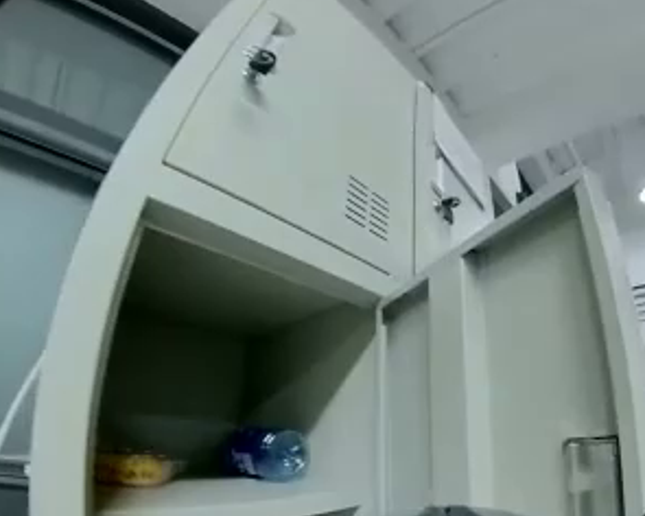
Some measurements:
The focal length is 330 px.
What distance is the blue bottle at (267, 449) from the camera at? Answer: about 37.5cm
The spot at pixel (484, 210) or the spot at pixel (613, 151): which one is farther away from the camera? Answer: the spot at pixel (613, 151)
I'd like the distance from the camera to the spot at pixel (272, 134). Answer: about 33.5cm
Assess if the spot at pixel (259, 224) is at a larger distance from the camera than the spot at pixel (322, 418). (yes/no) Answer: no
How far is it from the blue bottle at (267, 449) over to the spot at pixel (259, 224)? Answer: about 27.0cm
